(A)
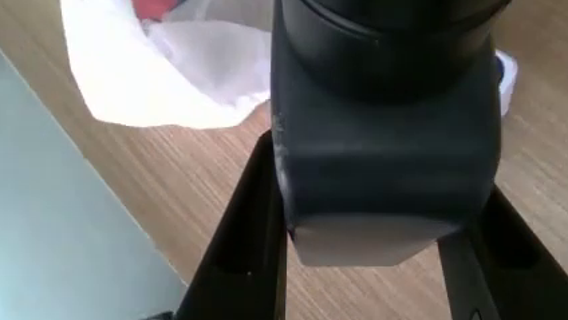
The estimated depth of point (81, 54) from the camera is 30.3 centimeters.
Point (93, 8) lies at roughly 30.0 centimeters from the camera.
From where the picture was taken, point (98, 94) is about 30.8 centimeters away.
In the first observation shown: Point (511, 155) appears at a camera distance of 23.9 centimeters.
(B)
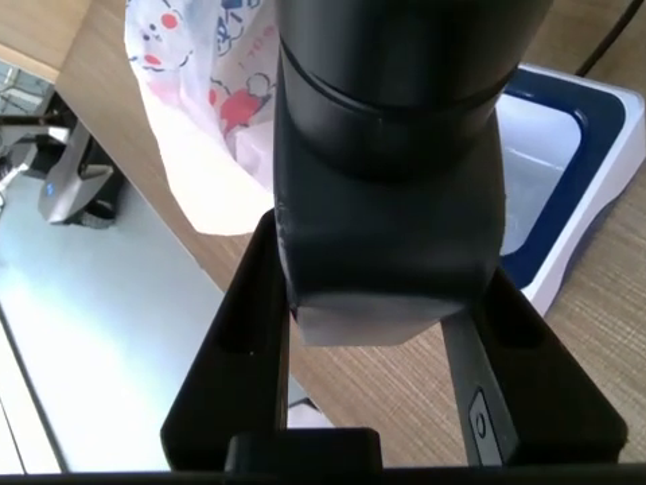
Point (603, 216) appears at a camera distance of 21.7 centimeters.
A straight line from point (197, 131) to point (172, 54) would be 7.6 centimeters long.
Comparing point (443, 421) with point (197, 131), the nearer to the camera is point (443, 421).
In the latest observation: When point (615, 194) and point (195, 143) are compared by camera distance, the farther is point (195, 143).
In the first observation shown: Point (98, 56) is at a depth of 29.6 centimeters.
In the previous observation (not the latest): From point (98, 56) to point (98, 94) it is 2.6 centimeters.
